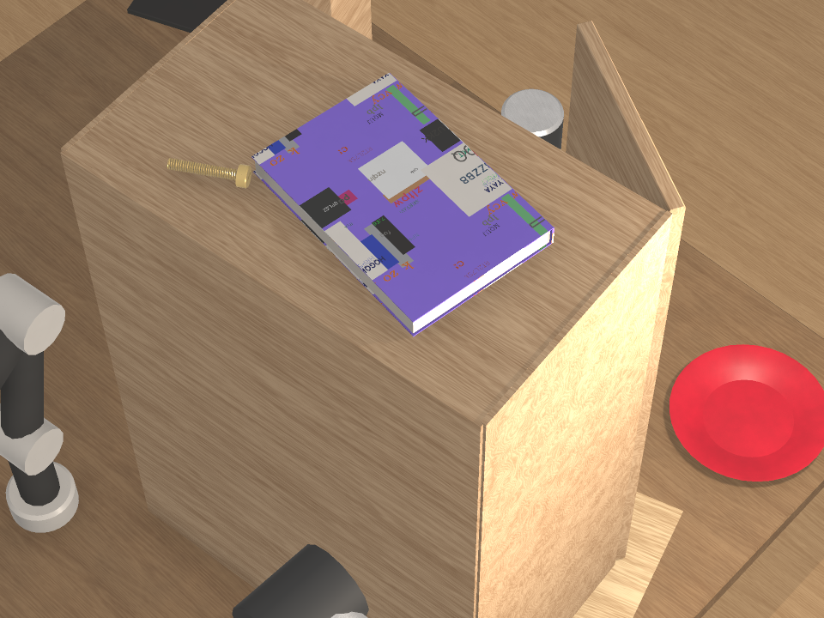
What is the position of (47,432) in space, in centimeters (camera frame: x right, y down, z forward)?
(-37.2, 12.6, 200.4)

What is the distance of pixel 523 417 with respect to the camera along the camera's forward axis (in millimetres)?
1547

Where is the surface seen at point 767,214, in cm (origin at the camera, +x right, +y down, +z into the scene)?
(57.1, -15.2, 315.1)

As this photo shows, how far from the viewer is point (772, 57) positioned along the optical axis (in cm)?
334.1

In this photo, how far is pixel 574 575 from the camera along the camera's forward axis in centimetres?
197.4

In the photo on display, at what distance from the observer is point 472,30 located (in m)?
3.383

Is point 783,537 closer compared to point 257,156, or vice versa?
point 257,156

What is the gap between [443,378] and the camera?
150.5cm

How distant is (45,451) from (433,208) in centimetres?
63.9

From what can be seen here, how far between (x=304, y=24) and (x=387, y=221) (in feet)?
0.803

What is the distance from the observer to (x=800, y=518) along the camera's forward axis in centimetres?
283.7

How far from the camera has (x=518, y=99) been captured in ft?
7.641

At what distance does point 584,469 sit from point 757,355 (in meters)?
0.511

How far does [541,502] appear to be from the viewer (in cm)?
172.4

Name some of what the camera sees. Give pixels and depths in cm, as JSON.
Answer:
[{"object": "bolt", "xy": [214, 171], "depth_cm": 160.7}]

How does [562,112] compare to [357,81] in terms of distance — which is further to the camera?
[562,112]

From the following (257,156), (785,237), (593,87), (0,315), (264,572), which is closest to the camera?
(257,156)
